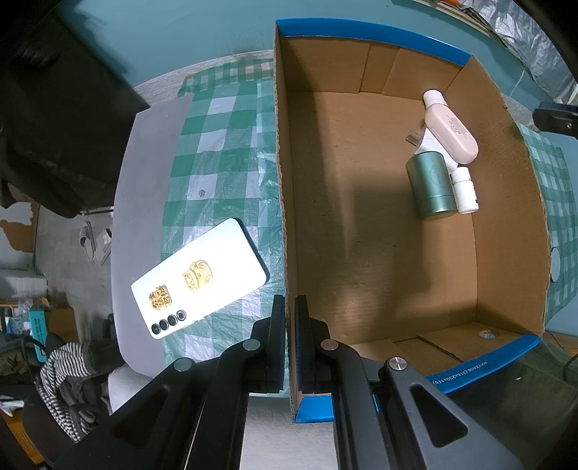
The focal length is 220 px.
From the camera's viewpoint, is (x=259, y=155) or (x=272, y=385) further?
(x=259, y=155)

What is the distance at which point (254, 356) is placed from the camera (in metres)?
0.075

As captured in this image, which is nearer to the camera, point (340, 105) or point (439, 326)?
point (439, 326)

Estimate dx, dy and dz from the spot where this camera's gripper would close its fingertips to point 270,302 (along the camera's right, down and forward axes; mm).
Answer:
(-16, 21, 74)

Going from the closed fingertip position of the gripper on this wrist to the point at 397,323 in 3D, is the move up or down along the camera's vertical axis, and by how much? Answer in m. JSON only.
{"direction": "down", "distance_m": 0.046}

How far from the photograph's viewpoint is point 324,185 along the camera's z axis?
0.213 meters

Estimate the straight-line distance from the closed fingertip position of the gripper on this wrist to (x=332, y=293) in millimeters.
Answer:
83

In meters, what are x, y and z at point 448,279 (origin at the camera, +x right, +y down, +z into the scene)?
(0.174, 0.039, 0.192)

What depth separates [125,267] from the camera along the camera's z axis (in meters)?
0.223

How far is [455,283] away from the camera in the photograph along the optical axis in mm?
191

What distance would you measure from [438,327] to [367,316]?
0.293 ft

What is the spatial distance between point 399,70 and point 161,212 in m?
0.323

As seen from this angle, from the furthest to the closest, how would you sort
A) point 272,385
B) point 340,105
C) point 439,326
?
point 340,105 → point 439,326 → point 272,385

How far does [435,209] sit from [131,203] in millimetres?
342

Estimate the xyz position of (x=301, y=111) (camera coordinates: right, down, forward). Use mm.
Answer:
(16, -152, 224)

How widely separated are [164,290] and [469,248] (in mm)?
347

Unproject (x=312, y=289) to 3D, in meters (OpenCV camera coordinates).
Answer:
(0.023, 0.043, 0.203)

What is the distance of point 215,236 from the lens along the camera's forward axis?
0.701 ft

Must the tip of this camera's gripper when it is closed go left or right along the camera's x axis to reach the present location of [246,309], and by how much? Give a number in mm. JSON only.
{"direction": "left", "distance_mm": 39}

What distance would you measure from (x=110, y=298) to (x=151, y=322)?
1160 millimetres

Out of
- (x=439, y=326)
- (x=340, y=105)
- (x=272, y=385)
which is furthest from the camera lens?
(x=340, y=105)

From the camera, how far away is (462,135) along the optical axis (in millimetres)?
153

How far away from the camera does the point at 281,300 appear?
0.361ft

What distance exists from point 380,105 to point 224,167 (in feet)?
0.671

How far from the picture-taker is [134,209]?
230 millimetres

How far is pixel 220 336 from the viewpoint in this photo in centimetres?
20.4
